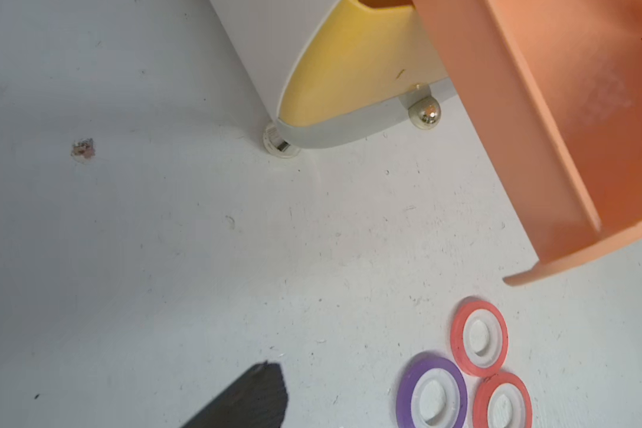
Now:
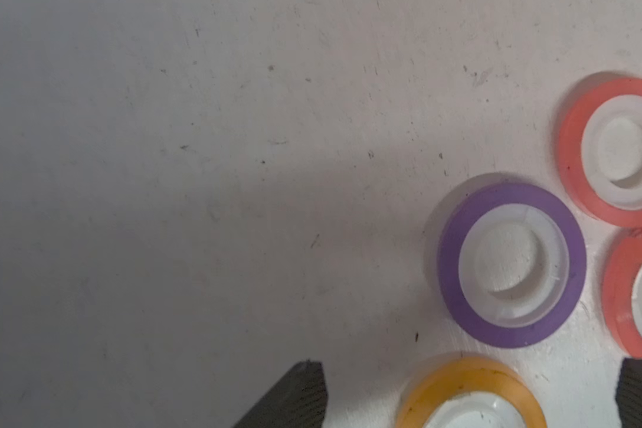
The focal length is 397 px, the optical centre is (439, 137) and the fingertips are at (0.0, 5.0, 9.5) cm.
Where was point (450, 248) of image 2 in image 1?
[406, 395]
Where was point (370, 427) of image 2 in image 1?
out of view
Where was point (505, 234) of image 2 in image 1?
[430, 386]
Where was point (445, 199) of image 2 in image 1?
[401, 368]
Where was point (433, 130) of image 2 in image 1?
[395, 330]
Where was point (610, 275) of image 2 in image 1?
[476, 405]
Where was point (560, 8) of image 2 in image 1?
[450, 265]
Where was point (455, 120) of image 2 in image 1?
[405, 324]
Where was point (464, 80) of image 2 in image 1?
[410, 303]
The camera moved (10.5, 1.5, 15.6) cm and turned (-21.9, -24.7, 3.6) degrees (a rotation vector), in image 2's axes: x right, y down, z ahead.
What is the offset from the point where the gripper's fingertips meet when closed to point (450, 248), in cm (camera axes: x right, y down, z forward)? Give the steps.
Same point in image 1: (406, 395)
Lens distortion: small
Without the rotation = (406, 395) rotated by (21.9, 24.7, -3.6) degrees = (587, 219)
Shift in x = 587 - 450 = 137 px
Pixels from centre = 587 - 439 = 148 px
Depth = (focal length * move right - pixels from centre * move ahead) / shift = (397 * 10.5 - 148 * 15.6) / 137 = (4168.5 - 2308.8) / 137 = 1859.7 / 137 = 13.6 cm
Right of the camera ≈ 0.3 cm
Down from the camera ≈ 3.6 cm
Offset = (right, down, depth) - fingertips = (0.3, 3.6, 13.6) - (0.0, 5.0, 9.5) = (0.3, -1.4, 4.1) cm
Would the fingertips close on that exact spot? no
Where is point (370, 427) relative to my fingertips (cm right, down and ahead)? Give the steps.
Same point in image 1: out of view, so can't triangulate
Depth ≈ 13.6 cm
Right of the camera ≈ -2.4 cm
Down from the camera ≈ 9.3 cm
Offset = (right, down, depth) - fingertips = (-2.4, 9.3, 13.6) - (0.0, 5.0, 9.5) = (-2.4, 4.3, 4.1) cm
Would the fingertips close on that exact spot? no
